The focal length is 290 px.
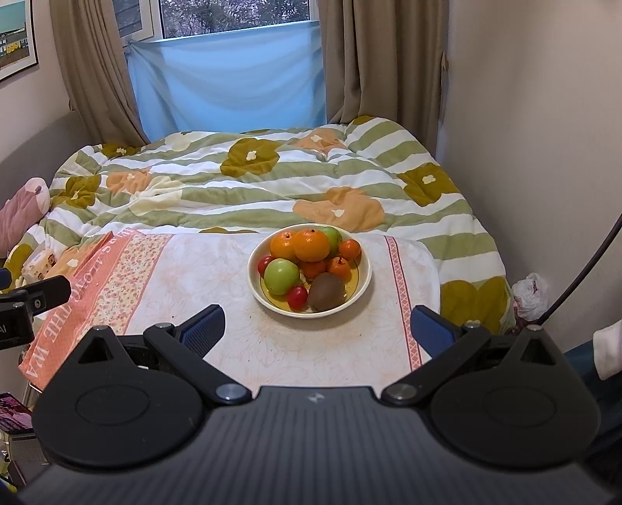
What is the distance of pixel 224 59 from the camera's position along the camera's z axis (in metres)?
1.309

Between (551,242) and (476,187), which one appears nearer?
(551,242)

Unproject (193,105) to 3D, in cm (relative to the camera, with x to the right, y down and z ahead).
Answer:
(-70.4, -77.5, 145.3)

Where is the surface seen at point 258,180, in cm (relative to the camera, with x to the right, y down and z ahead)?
(-20.4, -21.1, 101.6)

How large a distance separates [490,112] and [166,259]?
3.911ft

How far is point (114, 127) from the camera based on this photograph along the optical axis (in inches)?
52.67

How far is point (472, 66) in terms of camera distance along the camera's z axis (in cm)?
95.2

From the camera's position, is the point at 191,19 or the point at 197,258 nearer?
the point at 197,258

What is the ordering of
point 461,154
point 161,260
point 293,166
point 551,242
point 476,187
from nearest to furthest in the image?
point 161,260
point 551,242
point 293,166
point 476,187
point 461,154

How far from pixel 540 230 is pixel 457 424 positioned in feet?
3.231

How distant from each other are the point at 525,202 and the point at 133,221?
1396mm

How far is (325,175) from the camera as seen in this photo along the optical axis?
99.2 cm

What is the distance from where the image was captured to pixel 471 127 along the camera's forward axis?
108.9 centimetres

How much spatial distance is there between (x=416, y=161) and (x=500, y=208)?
38.4 centimetres

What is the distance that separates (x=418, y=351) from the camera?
14.40 inches

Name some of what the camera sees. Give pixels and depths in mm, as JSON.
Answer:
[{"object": "wall", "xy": [544, 155], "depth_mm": 664}, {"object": "cream bowl", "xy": [362, 286], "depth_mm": 427}, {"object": "cloth-covered table", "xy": [218, 280], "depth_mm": 476}, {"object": "green apple", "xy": [281, 277], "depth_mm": 420}, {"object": "brown kiwi", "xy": [327, 297], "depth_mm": 404}]

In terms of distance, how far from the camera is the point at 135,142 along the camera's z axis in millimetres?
1426

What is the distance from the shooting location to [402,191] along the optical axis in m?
0.931
